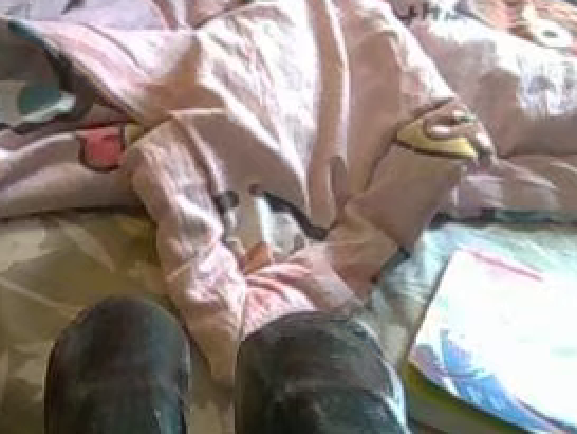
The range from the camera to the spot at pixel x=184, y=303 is 44 centimeters.
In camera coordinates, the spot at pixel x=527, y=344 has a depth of 48 centimeters.
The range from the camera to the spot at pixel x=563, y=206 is 60 centimeters.
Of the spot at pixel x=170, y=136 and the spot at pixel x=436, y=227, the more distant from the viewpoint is the spot at pixel x=436, y=227.
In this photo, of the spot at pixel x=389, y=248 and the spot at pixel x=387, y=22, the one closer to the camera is the spot at pixel x=389, y=248.
